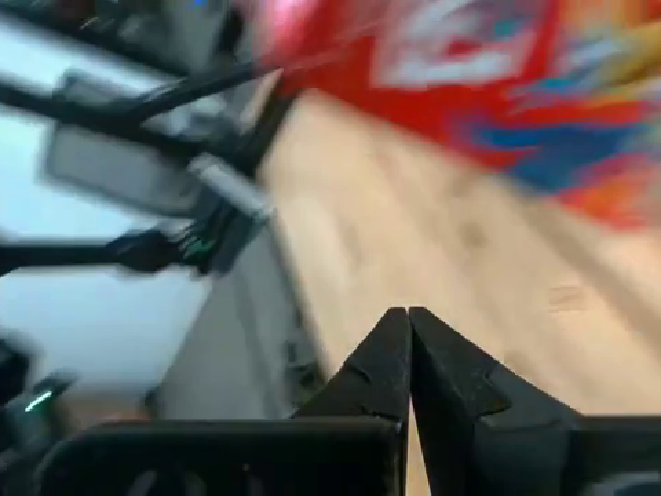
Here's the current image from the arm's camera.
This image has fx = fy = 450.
(1) I'm trying to tell which is farther from the camera, the spot at pixel <236, 160> or the spot at pixel <117, 369>.
Solution: the spot at pixel <117, 369>
(2) Now determine: the spot at pixel <116, 393> or the spot at pixel <463, 236>, which is farther from the camera?
Solution: the spot at pixel <116, 393>
(3) need distance the spot at pixel <573, 284> to the spot at pixel <117, 369>
No need to be exact.
Solution: 386 centimetres
